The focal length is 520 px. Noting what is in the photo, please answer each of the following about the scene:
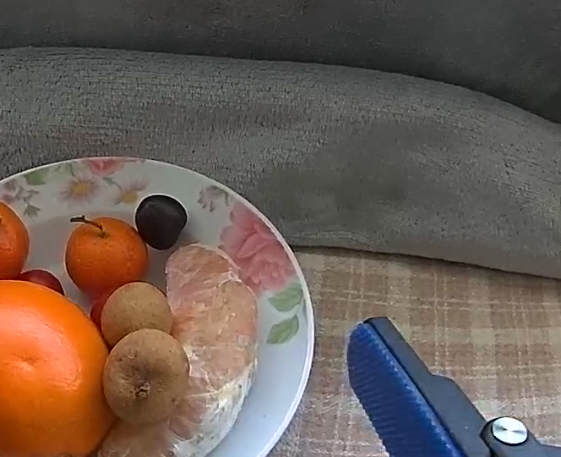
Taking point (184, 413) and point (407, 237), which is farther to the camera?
point (407, 237)

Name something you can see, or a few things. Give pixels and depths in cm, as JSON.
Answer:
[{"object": "peeled pomelo segment", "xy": [210, 343], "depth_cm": 17.7}, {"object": "counter", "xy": [434, 300], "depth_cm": 25.9}, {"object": "flowered plate", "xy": [295, 317], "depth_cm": 20.6}, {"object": "large orange", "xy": [24, 377], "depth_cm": 13.7}]

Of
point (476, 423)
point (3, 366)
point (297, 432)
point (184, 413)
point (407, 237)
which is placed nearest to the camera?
point (476, 423)

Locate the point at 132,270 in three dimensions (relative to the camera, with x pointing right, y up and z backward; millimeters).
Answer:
(-62, -18, -215)

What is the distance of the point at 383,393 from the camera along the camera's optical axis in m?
0.103

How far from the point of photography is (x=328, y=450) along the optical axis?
20.3cm

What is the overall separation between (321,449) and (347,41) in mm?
184

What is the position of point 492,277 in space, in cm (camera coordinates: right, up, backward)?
(12.0, -2.8, -27.2)

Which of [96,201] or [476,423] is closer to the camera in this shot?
[476,423]

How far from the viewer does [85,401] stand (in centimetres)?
14.8

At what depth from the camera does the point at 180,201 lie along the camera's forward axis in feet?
0.804

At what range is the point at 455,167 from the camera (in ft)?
0.806

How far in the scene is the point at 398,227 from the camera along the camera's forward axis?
26.2 cm

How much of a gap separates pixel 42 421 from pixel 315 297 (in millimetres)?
147

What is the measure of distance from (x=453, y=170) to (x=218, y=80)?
122 millimetres

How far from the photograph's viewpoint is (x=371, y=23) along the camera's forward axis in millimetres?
234

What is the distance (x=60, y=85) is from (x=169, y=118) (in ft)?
0.194

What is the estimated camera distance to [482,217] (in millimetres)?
251
